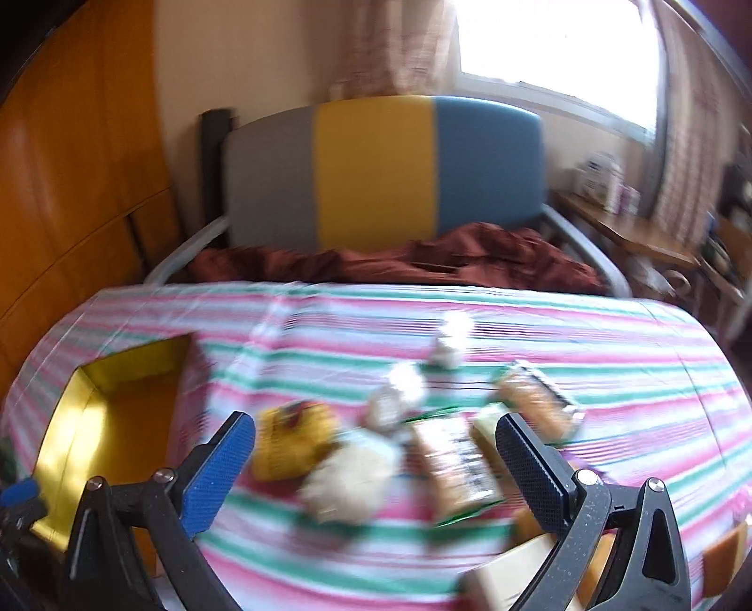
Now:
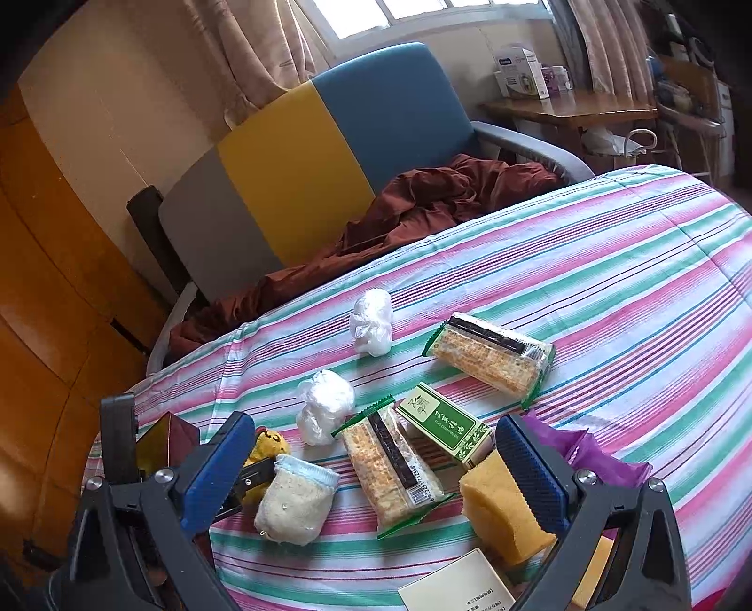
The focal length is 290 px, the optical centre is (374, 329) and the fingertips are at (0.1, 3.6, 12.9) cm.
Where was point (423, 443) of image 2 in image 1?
[487, 453]
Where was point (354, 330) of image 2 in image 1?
[436, 339]
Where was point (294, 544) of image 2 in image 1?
[349, 522]
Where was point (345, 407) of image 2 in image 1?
[412, 402]
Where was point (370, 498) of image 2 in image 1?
[434, 488]
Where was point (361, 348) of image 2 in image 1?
[434, 357]
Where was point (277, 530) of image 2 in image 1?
[349, 502]
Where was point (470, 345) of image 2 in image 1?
[529, 389]
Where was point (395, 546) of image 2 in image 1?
[442, 537]
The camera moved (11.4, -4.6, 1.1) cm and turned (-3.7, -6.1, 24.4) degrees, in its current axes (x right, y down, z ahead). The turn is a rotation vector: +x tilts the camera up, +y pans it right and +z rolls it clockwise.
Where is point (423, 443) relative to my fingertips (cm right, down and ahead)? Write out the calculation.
In image 1: (487, 453)
Lens distortion: too large to triangulate
Estimated depth ≈ 19.9 cm
Right of the camera ≈ 3.6 cm
Down from the camera ≈ 8.4 cm
Offset = (right, down, depth) - fingertips = (3.6, 8.4, 19.9) - (0.1, 3.6, 12.9) = (3.5, 4.8, 7.0) cm
Would the fingertips close on that exact spot? no
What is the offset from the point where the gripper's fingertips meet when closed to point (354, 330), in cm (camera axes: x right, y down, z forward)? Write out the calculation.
In image 1: (436, 339)
Lens distortion: small
Without the rotation = (436, 339) rotated by (3.7, 6.1, -24.4) degrees = (463, 287)
Shift in x = 463 - 354 = 109 px
Pixels from centre = 463 - 374 = 89 px
Depth = (focal length * move right - pixels from centre * move ahead) / shift = (290 * 11.4 - 89 * 1.1) / 109 = (3306 - 97.9) / 109 = 3208.1 / 109 = 29.4 cm
Right of the camera = (x - centre x) * depth / focal length = (354 - 374) * 29.4 / 290 = -2.0 cm
Down from the camera = (y - centre y) * depth / focal length = (330 - 329) * 29.4 / 290 = 0.1 cm
Offset = (right, down, depth) - fingertips = (-2.0, 0.1, 29.4) - (0.1, 3.6, 12.9) = (-2.1, -3.5, 16.5) cm
Would the fingertips close on that exact spot? no
